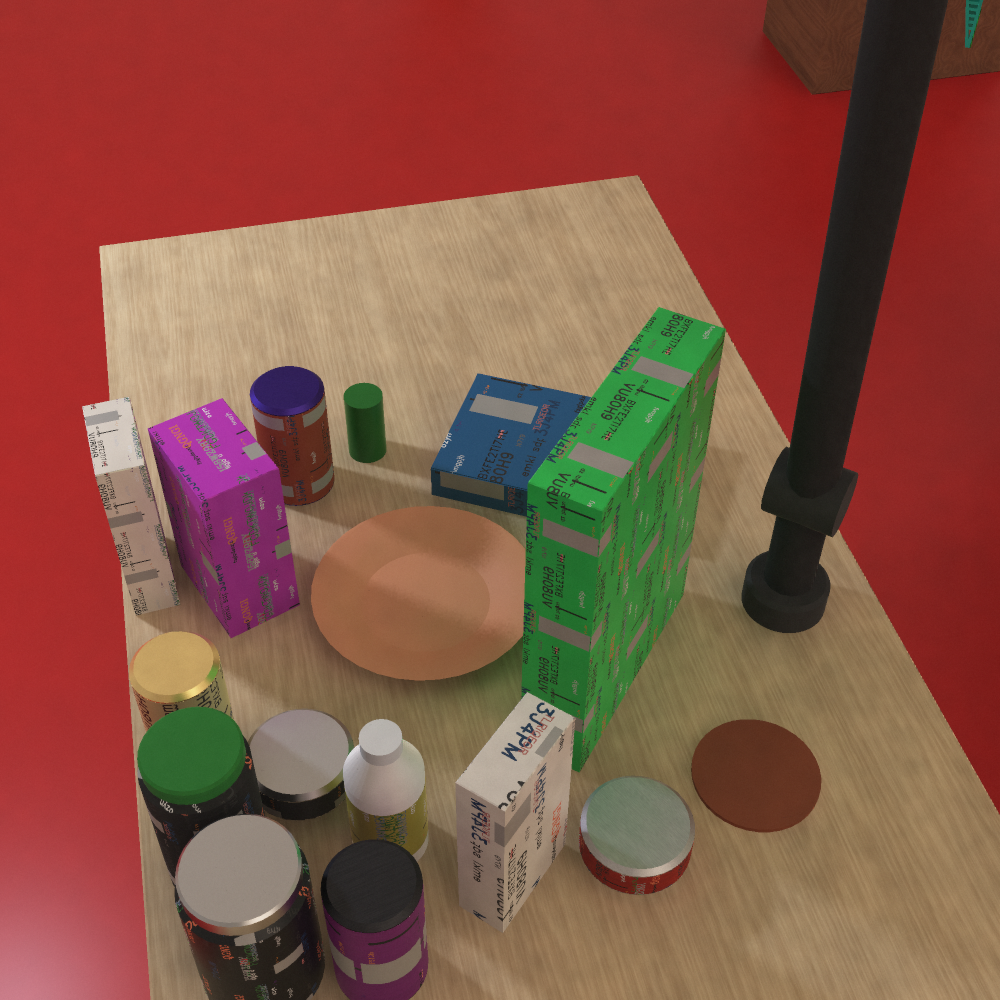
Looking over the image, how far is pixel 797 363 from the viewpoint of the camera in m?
2.487

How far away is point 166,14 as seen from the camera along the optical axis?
3.401 m

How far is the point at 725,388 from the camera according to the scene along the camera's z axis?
140.2 centimetres

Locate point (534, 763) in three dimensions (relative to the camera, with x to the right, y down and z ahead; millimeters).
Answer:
(23, 172, 891)

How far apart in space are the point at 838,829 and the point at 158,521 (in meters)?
0.593

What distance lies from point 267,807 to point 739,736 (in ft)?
1.239

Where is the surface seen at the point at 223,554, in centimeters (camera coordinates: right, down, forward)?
(-22.3, 4.4, 110.1)

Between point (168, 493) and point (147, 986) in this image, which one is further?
point (147, 986)

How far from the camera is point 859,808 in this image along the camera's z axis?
3.479 ft

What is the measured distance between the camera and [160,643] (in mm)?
1014

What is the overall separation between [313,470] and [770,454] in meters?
0.443

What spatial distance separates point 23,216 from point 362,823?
2172mm

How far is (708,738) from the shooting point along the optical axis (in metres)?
1.100

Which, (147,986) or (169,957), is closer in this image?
(169,957)

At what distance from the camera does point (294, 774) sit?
1.038 meters

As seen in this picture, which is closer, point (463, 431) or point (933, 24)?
point (933, 24)

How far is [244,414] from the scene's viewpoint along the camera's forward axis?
1370 millimetres
